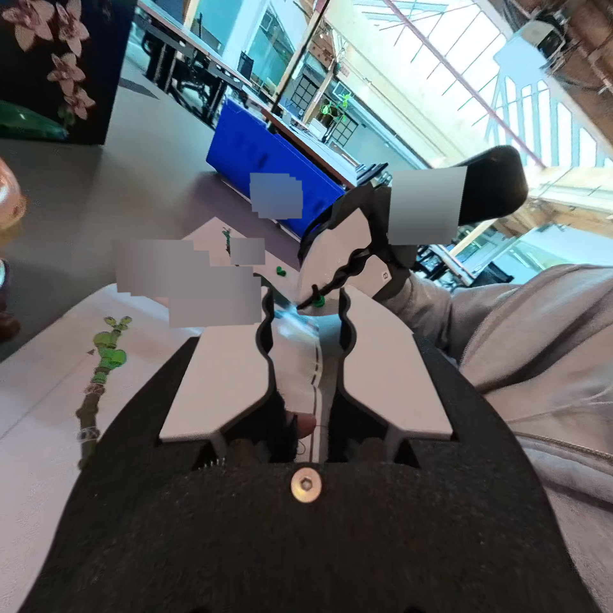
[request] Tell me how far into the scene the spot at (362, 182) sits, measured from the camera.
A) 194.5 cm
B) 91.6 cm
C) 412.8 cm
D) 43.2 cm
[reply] A
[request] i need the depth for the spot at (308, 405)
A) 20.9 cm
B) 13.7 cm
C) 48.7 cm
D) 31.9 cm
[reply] A
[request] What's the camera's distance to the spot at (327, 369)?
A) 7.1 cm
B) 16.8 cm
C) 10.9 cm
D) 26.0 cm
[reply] D
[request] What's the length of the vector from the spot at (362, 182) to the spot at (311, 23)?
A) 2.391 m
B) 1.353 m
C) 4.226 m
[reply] C
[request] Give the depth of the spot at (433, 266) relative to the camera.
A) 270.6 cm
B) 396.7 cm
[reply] B
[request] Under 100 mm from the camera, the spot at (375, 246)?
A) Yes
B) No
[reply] B
